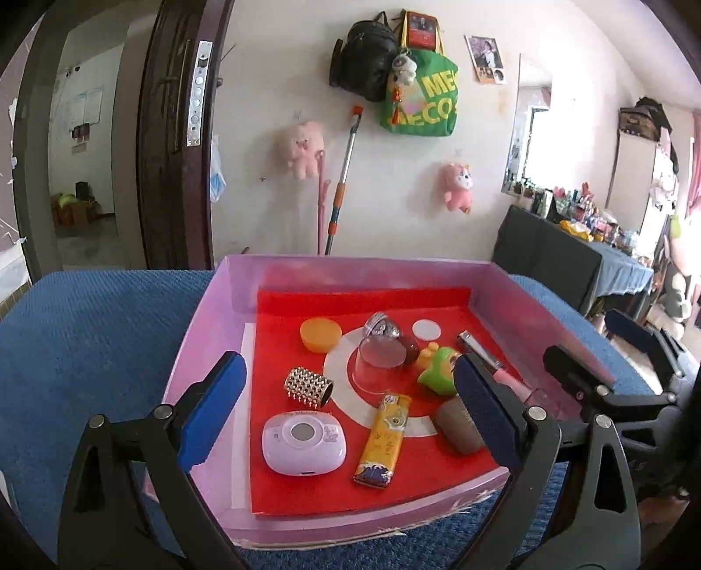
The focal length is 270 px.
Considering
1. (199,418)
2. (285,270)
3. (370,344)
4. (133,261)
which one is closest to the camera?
(199,418)

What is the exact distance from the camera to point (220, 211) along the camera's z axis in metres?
1.103

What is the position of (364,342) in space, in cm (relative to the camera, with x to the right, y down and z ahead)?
(1.4, 5.1, 21.9)

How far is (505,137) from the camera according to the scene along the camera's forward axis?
1115 mm

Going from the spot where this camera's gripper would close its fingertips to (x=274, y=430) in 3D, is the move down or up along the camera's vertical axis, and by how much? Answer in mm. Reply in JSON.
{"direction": "down", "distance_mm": 56}

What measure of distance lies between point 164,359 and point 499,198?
1566mm

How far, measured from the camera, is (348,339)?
10.23 inches

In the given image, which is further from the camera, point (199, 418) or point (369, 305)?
point (369, 305)

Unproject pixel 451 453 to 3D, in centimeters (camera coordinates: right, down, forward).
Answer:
(7.4, 12.5, 15.6)

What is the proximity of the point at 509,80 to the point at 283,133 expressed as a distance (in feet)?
3.977

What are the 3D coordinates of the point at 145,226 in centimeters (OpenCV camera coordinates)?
(-90.5, -23.6, 94.2)

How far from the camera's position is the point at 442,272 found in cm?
30.0

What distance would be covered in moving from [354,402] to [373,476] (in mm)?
70

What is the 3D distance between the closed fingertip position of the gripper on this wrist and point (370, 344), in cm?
8.9

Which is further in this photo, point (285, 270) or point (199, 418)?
point (285, 270)

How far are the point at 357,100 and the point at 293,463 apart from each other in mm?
1196

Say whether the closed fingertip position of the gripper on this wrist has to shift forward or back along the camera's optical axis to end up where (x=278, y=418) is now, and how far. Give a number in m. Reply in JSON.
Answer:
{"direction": "forward", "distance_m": 0.020}

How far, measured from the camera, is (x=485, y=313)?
1.009 ft

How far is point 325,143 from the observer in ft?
3.386

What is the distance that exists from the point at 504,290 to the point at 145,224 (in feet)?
4.187

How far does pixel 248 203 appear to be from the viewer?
1.108 m

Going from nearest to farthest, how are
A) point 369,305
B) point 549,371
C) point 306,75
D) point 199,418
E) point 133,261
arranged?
point 199,418 < point 549,371 < point 369,305 < point 306,75 < point 133,261

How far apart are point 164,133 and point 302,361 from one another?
0.648 meters

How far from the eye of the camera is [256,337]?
24.3 centimetres

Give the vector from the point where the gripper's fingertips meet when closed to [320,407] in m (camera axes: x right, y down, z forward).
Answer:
(-0.020, 0.058, 0.051)

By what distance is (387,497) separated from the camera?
4.94 inches

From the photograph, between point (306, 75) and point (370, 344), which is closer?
point (370, 344)
